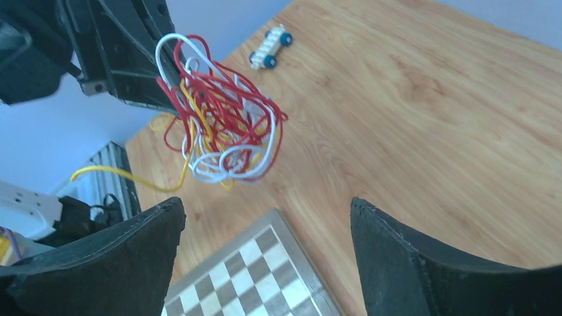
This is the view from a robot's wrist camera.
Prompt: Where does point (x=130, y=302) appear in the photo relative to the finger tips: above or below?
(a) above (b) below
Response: (b) below

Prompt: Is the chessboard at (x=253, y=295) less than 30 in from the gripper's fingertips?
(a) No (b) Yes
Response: (b) Yes

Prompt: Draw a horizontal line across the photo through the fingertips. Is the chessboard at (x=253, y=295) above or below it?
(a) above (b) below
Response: (b) below

